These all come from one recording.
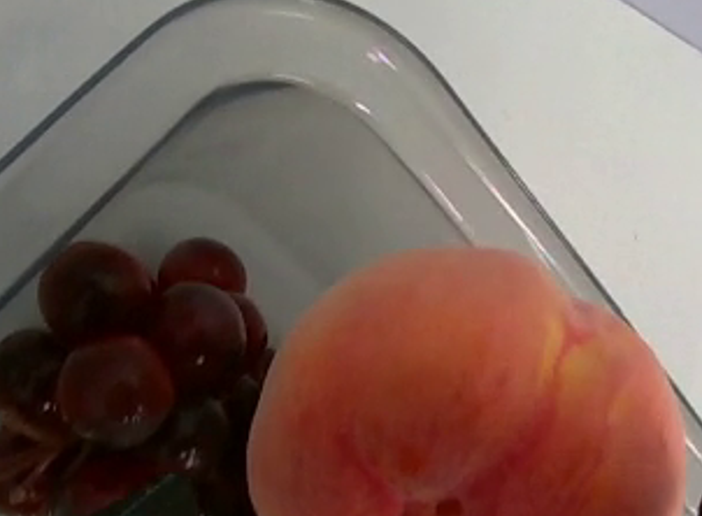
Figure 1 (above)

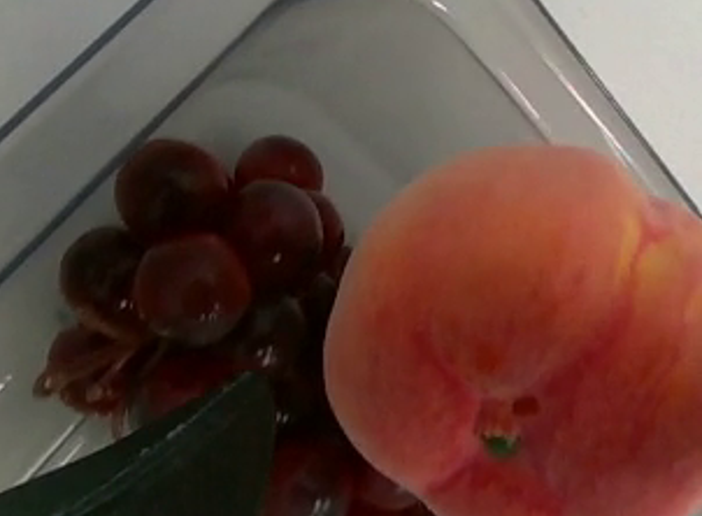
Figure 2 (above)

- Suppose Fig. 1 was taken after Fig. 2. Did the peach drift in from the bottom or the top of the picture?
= the top
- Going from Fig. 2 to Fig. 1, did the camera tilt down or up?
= up
